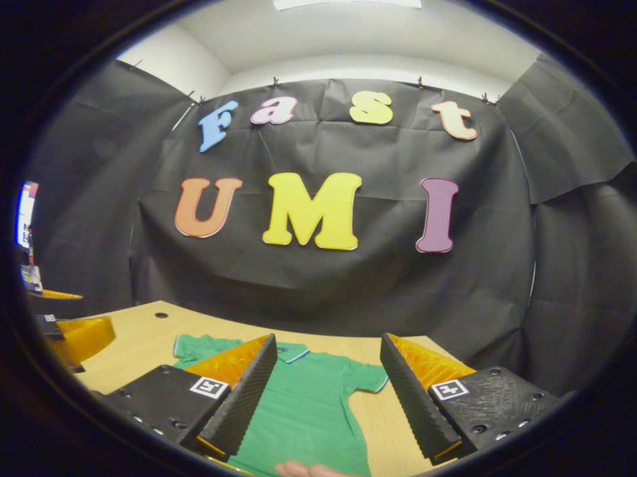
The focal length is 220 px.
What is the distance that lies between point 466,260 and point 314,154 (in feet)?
2.453

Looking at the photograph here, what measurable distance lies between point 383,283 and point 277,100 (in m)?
1.104

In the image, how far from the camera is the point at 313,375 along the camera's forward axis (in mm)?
411

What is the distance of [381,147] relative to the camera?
0.756 m

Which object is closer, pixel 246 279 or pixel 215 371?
pixel 215 371

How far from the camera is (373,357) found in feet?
1.720

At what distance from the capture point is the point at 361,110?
0.780 m

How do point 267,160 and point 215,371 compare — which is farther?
point 267,160

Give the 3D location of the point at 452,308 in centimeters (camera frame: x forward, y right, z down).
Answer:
(64.8, 50.9, 30.2)

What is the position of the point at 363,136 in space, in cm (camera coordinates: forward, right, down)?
(77.1, 17.8, -48.1)

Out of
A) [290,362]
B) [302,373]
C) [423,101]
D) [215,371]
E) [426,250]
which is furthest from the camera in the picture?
[423,101]

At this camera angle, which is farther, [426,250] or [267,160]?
[267,160]

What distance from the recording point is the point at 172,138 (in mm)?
874

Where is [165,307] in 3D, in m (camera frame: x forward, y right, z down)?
(0.679, -0.659, 0.323)

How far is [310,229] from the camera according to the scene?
0.734 metres

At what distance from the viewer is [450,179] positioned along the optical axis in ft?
2.213

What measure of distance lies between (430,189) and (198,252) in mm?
929

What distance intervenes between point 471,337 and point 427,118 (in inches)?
43.22

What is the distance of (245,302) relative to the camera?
74.8 centimetres

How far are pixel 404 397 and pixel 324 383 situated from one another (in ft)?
1.373

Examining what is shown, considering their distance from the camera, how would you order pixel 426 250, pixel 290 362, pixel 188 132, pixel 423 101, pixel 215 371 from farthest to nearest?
pixel 188 132 > pixel 423 101 > pixel 426 250 > pixel 290 362 > pixel 215 371

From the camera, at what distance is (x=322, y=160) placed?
77.0 cm

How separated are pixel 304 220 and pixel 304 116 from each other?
1.845ft
